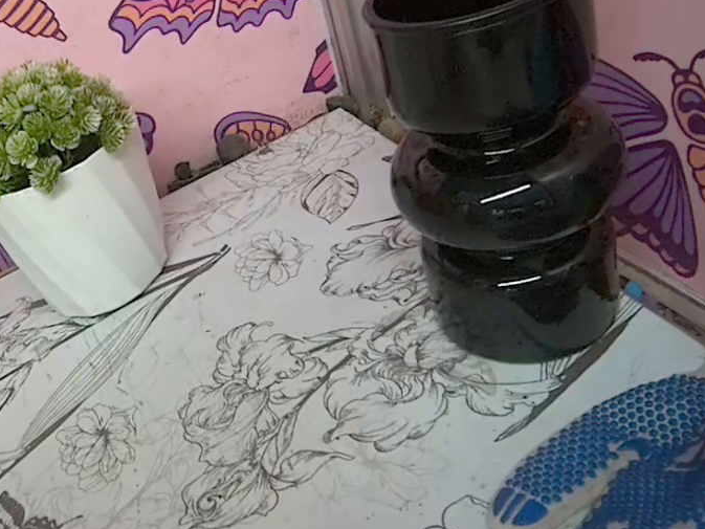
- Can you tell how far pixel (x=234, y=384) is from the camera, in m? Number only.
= 0.439
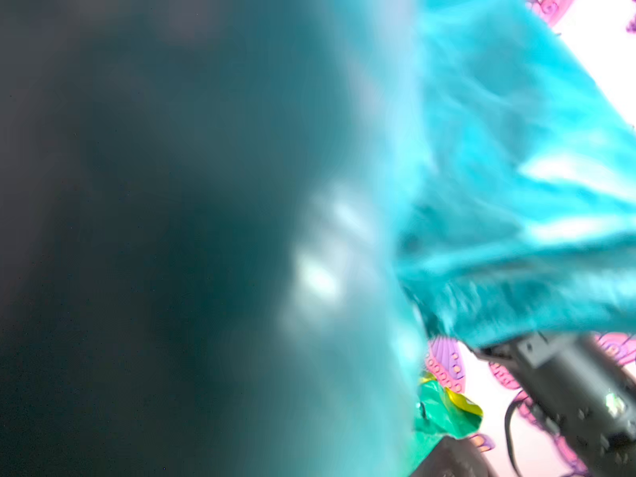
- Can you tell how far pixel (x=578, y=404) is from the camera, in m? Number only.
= 0.155
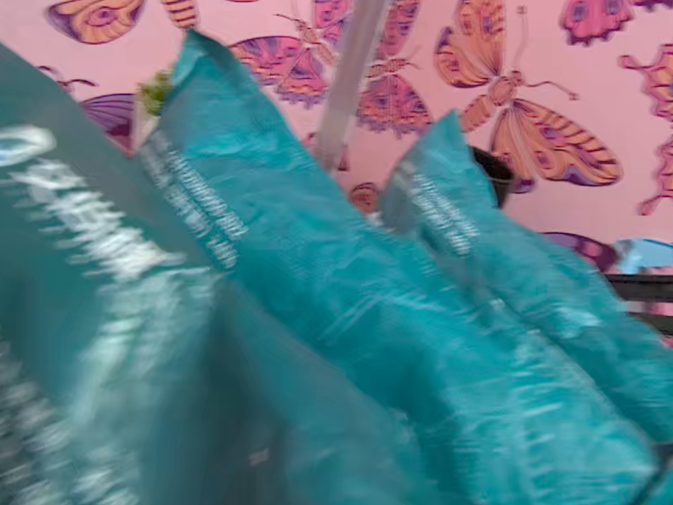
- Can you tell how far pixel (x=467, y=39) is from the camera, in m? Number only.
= 0.713
